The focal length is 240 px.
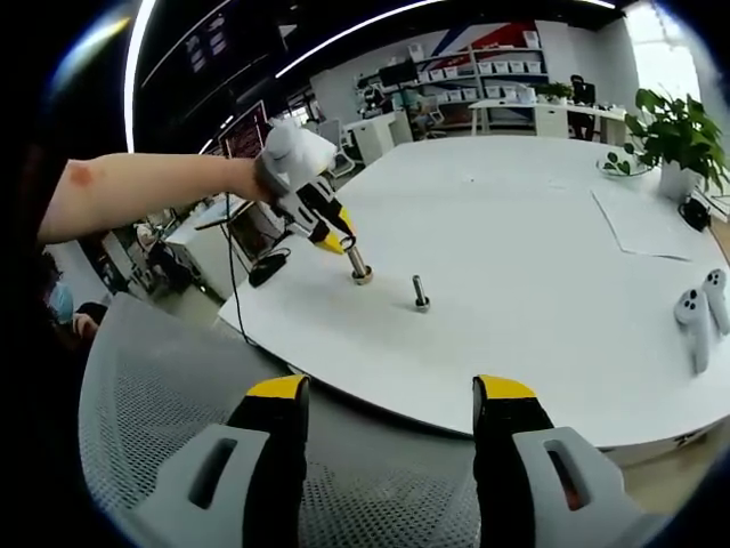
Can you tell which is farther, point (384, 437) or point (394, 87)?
point (394, 87)

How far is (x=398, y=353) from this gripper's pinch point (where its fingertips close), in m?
0.17

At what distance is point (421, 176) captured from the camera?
2.379 ft

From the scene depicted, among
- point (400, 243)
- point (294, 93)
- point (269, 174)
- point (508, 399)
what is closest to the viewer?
point (508, 399)

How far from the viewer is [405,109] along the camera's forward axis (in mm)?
3596

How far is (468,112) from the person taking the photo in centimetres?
428.4

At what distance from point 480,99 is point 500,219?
553.2 centimetres

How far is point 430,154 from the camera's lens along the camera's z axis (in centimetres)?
89.9

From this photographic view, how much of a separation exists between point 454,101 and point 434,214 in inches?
220.83

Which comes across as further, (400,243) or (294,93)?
(294,93)

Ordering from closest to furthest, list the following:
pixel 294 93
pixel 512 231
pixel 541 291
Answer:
pixel 541 291
pixel 512 231
pixel 294 93

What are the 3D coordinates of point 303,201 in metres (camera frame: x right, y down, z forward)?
(-0.117, -0.109, 0.341)

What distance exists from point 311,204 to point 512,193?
18.01 inches

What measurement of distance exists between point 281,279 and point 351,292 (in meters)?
0.21

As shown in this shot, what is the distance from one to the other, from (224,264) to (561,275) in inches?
97.53

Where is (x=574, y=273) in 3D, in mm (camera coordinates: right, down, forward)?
(297, 0, 284)

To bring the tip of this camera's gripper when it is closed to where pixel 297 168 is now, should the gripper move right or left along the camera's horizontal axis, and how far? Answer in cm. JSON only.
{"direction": "left", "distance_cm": 9.8}

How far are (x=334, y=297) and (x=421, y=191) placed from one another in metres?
0.40

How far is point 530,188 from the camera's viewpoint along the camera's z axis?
49.2 cm

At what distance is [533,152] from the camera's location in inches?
26.49

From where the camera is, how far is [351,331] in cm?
34.7

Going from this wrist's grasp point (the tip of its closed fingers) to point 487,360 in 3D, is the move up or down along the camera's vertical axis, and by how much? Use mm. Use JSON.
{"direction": "down", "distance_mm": 46}

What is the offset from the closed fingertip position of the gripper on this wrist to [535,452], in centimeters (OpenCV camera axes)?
(3.3, -0.4, -8.4)

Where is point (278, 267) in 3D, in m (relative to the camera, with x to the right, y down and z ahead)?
(-0.253, -0.013, 0.559)

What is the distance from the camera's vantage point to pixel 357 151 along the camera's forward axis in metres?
3.87

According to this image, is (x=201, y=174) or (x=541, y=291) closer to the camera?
(x=201, y=174)

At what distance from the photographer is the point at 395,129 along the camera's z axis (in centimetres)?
381.0
